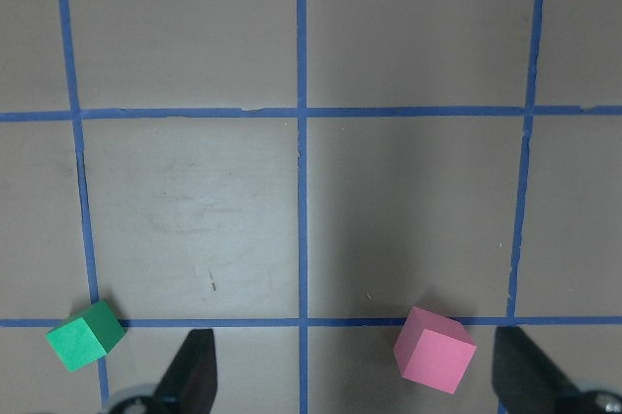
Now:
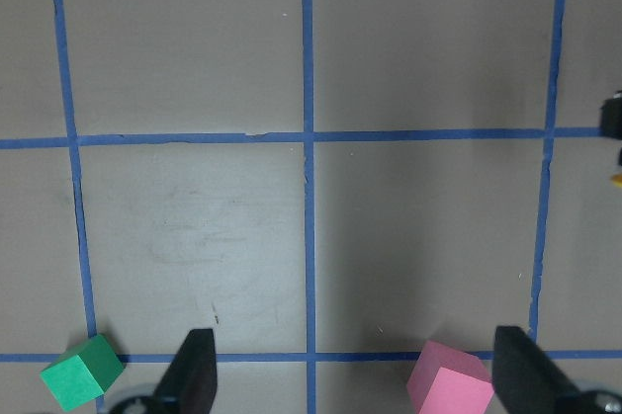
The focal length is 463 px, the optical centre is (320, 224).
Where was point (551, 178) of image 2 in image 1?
[530, 153]
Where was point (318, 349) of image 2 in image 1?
[310, 314]
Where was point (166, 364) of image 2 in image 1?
[166, 329]
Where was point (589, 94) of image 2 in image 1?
[567, 74]
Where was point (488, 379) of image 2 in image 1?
[470, 342]
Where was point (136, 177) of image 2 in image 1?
[137, 149]
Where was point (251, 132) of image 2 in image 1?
[247, 108]
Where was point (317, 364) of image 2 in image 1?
[309, 328]
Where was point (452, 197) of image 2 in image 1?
[437, 171]
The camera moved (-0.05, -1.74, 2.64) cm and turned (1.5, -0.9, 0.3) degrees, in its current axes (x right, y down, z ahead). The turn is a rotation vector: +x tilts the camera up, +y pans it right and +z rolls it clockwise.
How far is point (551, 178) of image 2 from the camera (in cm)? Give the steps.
Same point in image 1: (530, 153)
Lens distortion: small
With the camera's turn undone = (530, 153) rotated by (-1.5, 0.9, -0.3) degrees = (538, 164)
Parallax in y = 164 - 178 = -14 px
Pixels from centre = 164 - 224 = -60 px
Depth = (focal length * move down - pixels from centre * move ahead) / parallax = (463 * (-1.74) - (-60) * 2.64) / (-14) = (-805.62 - (-158.4)) / (-14) = -647.22 / (-14) = 46.2 cm
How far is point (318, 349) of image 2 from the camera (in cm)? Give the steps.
Same point in image 1: (310, 314)
Lens distortion: small
With the camera's turn undone = (310, 314) rotated by (-1.5, 0.9, -0.3) degrees = (318, 327)
Parallax in y = 327 - 349 = -22 px
Pixels from centre = 327 - 224 = 103 px
Depth = (focal length * move down - pixels from centre * move ahead) / parallax = (463 * (-1.74) - 103 * 2.64) / (-22) = (-805.62 - 271.92) / (-22) = -1077.54 / (-22) = 49.0 cm
